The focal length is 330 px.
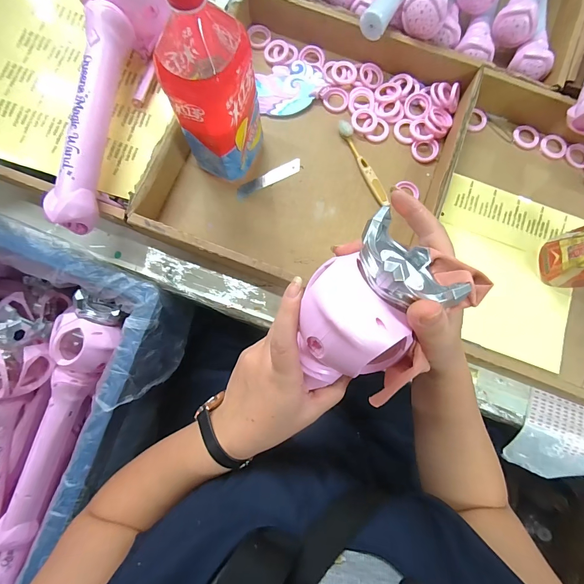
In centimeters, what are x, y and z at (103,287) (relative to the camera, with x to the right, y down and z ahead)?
(-23.3, -0.5, 41.8)

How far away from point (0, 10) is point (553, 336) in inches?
31.82

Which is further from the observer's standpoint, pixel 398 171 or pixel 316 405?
pixel 398 171

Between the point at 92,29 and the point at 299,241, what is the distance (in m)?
0.334

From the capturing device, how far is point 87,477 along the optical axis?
0.385 metres

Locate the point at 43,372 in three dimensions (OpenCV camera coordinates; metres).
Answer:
(-0.332, 0.109, 0.450)

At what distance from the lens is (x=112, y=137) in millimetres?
431

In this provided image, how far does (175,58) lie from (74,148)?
144mm

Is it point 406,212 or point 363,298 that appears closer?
point 363,298

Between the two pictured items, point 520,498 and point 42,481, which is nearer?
point 42,481

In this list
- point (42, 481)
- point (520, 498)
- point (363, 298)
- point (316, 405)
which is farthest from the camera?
point (520, 498)

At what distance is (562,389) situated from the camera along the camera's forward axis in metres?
0.360

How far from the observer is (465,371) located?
268 mm

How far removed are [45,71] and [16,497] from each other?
0.552 meters

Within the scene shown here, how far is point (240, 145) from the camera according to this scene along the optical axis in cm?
39.3

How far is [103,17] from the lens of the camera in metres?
0.390

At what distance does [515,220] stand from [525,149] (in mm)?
115

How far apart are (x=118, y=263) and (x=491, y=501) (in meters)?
0.495

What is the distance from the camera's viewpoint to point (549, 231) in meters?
0.443

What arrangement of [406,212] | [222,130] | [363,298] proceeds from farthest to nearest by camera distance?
[222,130], [406,212], [363,298]

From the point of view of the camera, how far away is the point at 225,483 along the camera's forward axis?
0.261 m

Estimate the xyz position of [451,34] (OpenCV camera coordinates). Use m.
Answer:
(0.224, -0.357, 0.460)

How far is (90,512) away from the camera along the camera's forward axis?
1.002ft
